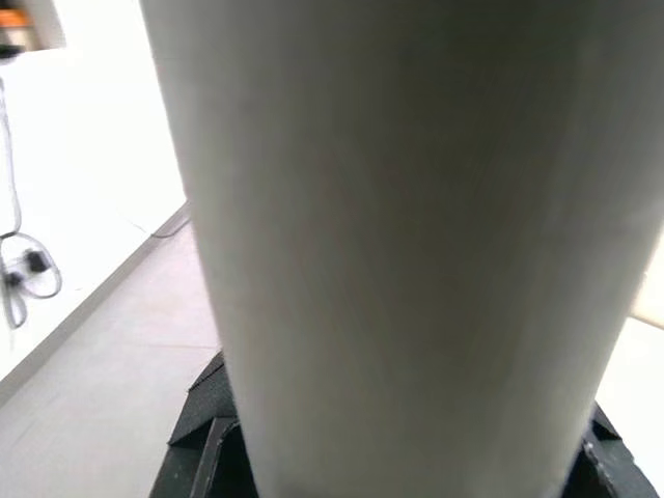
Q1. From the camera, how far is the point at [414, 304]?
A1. It's about 7.1 centimeters away.

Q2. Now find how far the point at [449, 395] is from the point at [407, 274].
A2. Around 2.6 centimeters.

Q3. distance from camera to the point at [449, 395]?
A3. Roughly 7.7 centimeters from the viewpoint.

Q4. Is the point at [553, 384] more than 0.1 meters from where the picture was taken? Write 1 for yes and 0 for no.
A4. 0

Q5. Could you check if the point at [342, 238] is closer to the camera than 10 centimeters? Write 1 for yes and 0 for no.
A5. 1

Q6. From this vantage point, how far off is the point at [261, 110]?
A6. That's 6.6 centimeters.

